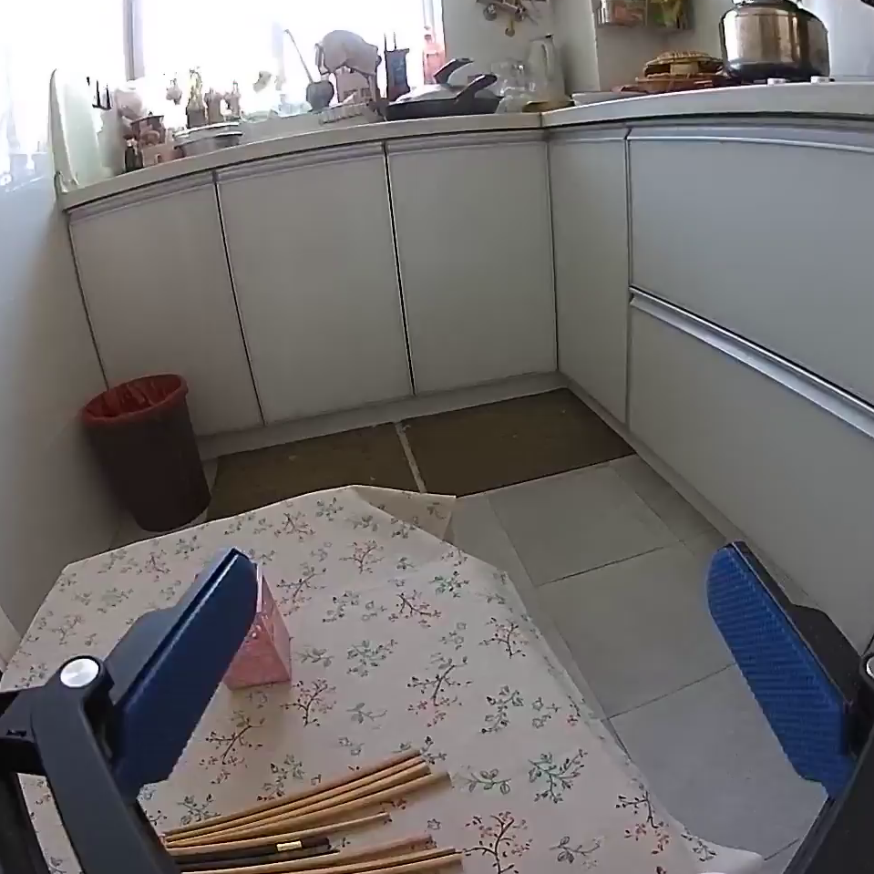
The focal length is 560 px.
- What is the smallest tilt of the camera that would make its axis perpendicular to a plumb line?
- 29°
